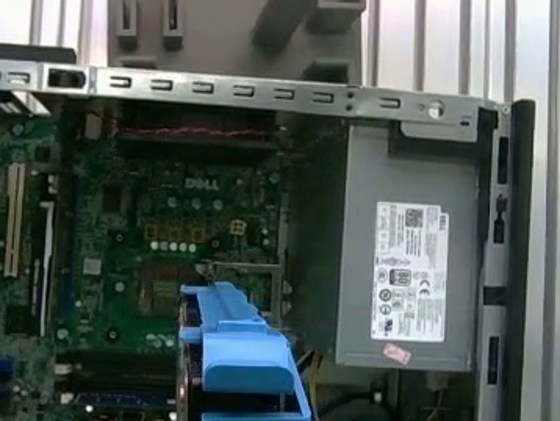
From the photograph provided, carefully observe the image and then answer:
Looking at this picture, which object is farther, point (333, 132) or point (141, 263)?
point (141, 263)

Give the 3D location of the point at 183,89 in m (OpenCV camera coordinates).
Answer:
(-0.051, -0.064, 0.328)

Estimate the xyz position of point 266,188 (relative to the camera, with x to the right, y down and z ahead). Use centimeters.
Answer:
(-1.1, -1.7, 49.4)

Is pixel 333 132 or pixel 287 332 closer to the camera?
pixel 333 132

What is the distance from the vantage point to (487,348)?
1.189 ft

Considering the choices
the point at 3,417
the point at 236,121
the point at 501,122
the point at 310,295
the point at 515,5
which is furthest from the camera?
the point at 515,5

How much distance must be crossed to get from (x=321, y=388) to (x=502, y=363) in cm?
17.9

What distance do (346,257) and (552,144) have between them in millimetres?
296

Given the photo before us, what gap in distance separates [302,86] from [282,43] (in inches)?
7.18

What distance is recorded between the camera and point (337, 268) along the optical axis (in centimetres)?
36.7

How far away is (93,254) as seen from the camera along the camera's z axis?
466 millimetres

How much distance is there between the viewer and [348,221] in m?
0.360

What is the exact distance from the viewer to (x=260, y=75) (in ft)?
1.671

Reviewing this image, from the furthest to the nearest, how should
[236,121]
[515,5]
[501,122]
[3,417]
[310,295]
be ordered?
[515,5]
[3,417]
[310,295]
[501,122]
[236,121]

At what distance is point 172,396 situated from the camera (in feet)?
1.507

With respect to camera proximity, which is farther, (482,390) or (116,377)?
(116,377)

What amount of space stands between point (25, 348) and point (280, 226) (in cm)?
21.9

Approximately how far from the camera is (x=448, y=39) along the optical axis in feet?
1.809

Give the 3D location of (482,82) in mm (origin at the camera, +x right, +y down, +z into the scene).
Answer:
(170, -109, 556)

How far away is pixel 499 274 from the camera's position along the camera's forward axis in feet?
1.199

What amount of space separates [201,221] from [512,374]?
0.239m

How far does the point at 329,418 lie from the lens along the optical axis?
0.505 metres

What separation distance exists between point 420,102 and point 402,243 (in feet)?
0.260
